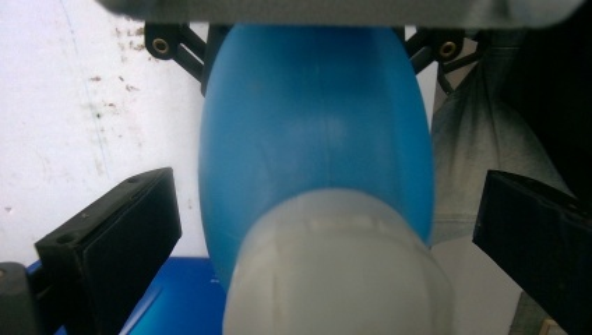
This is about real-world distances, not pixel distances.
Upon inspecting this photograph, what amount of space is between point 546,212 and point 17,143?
384mm

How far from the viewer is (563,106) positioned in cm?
30.2

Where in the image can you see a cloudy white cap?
(335, 272)

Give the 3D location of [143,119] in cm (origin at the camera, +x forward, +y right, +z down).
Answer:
(26.9, -13.7, -4.3)

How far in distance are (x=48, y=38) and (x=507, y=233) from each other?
338 millimetres

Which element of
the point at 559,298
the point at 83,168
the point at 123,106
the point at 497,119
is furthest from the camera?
the point at 497,119

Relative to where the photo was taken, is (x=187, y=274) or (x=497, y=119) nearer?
(x=187, y=274)

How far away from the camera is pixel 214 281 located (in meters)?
0.28

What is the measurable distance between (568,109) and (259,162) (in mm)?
358

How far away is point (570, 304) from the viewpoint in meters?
0.07

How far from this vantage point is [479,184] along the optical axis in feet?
1.26

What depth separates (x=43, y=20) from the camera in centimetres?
24.7

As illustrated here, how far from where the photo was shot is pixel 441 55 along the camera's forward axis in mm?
92

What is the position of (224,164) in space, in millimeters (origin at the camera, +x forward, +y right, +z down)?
(87, -21, -1)

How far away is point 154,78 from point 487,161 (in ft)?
1.28

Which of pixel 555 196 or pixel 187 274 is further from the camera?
pixel 187 274

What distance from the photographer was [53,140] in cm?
27.9

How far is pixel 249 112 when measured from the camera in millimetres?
85
